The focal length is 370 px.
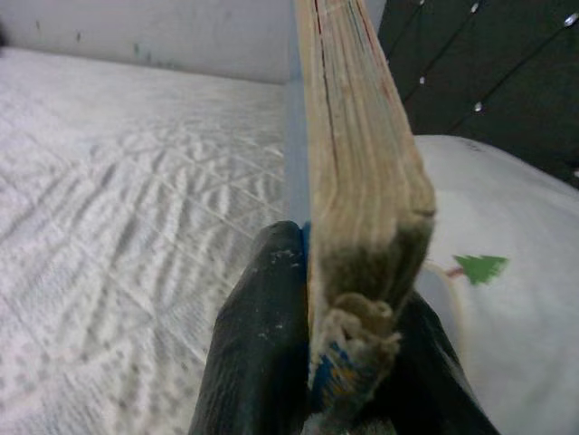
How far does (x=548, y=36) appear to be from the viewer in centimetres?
60.8

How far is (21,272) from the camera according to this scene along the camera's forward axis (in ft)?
1.457

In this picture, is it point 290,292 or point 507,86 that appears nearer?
point 290,292

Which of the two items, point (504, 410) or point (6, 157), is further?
point (6, 157)

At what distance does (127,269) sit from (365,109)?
0.469m

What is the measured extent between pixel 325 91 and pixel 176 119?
0.924 meters

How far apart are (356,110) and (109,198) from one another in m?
0.611

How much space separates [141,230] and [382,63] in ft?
1.722

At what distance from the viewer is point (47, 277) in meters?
0.442

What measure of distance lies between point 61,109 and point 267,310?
3.307 ft

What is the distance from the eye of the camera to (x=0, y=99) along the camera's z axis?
2.844 feet

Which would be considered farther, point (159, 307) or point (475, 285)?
point (159, 307)

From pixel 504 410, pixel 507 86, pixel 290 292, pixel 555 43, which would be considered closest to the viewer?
pixel 290 292

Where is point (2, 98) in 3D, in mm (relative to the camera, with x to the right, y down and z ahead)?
(-691, -286, 873)

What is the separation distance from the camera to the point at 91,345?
378 mm

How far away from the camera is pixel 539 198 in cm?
43.5

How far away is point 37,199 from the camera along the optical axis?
0.568 metres

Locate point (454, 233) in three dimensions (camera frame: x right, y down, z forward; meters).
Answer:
(0.183, 0.017, 0.411)

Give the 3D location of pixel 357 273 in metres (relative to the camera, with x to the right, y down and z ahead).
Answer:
(0.011, 0.009, 0.060)

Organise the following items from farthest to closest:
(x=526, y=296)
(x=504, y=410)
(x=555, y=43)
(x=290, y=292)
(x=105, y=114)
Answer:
(x=105, y=114)
(x=555, y=43)
(x=526, y=296)
(x=504, y=410)
(x=290, y=292)

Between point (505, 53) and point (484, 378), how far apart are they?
653mm

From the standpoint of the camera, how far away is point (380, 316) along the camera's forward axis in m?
0.062

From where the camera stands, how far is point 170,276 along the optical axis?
1.560ft
